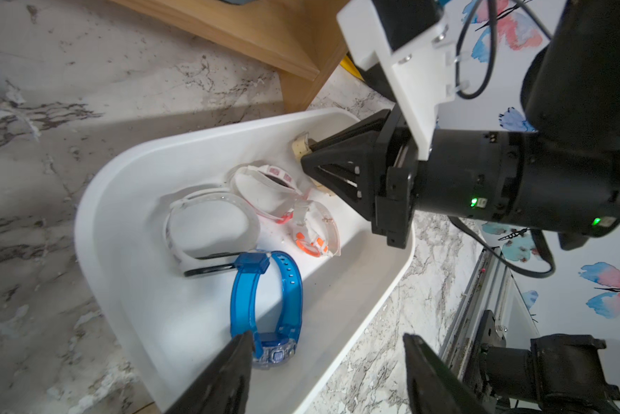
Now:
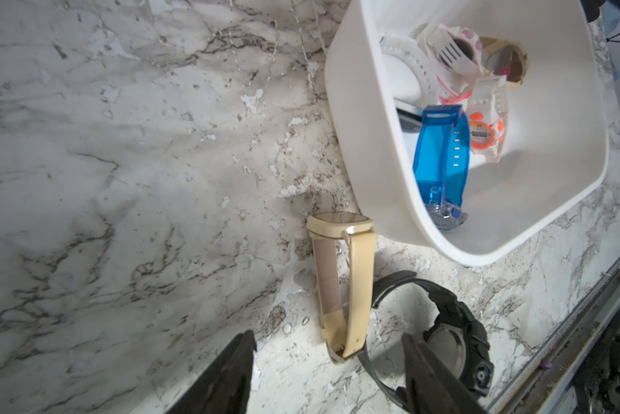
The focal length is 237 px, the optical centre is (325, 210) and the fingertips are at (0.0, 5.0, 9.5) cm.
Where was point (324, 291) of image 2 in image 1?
out of view
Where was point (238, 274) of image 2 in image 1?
out of view
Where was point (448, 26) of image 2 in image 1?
[258, 166]
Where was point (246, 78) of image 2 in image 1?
out of view
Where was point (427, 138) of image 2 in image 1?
[241, 286]
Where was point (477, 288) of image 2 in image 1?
[347, 377]
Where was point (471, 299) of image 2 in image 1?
[342, 392]
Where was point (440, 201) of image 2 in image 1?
[260, 350]
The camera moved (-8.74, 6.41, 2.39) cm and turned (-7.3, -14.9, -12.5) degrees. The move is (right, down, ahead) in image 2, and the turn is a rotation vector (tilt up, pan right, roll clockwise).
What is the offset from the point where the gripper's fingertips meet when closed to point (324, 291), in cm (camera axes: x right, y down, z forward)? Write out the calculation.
Same point in image 1: out of view, so can't triangulate
Estimated depth ≈ 14.2 cm
Right of the camera ≈ -0.1 cm
Down from the camera ≈ 4.5 cm
Offset = (right, down, depth) - fingertips = (-0.1, 4.5, 14.2) - (0.0, 5.0, 9.5) = (-0.1, -0.5, 4.7) cm
Is that point where the fingertips would close? no
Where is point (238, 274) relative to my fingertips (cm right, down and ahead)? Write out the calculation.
Same point in image 1: out of view, so can't triangulate
Estimated depth ≈ 13.0 cm
Right of the camera ≈ -4.8 cm
Down from the camera ≈ 3.2 cm
Offset = (right, down, depth) - fingertips = (-4.8, 3.2, 13.0) - (0.0, 5.0, 9.5) = (-4.8, -1.8, 3.5) cm
Is that point where the fingertips would close? no
